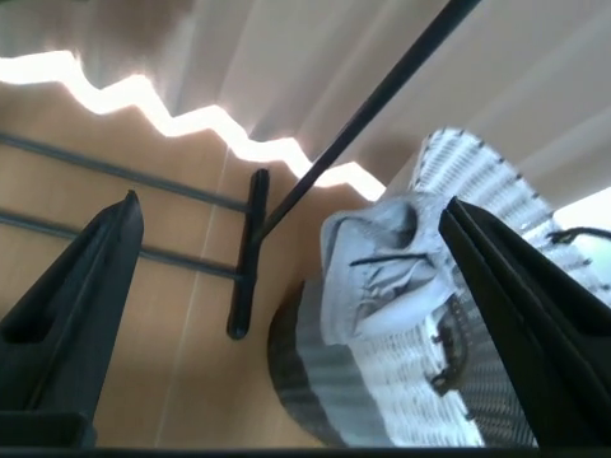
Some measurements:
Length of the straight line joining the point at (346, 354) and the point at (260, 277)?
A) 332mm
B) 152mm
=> A
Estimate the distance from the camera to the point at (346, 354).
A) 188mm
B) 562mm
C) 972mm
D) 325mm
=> B
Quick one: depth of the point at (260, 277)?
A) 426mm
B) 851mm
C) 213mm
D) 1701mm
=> B
